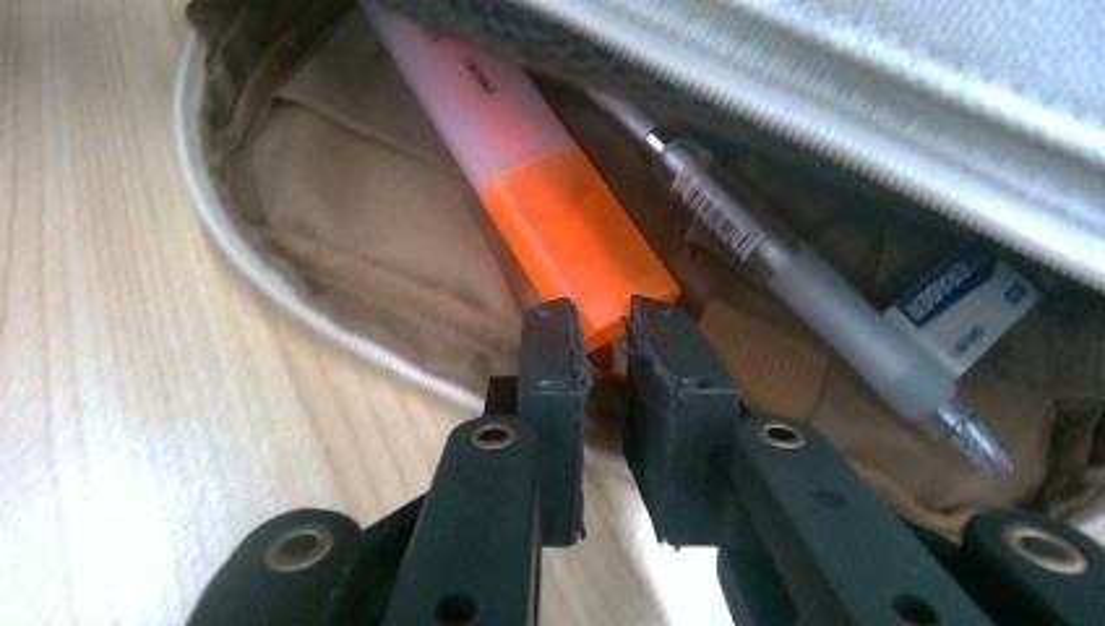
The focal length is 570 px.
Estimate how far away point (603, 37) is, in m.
0.08
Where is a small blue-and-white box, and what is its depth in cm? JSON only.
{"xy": [955, 306], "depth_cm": 11.8}
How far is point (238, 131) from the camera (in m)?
0.14
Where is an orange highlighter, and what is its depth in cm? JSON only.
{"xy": [548, 196], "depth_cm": 10.6}
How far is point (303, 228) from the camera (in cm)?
12.9
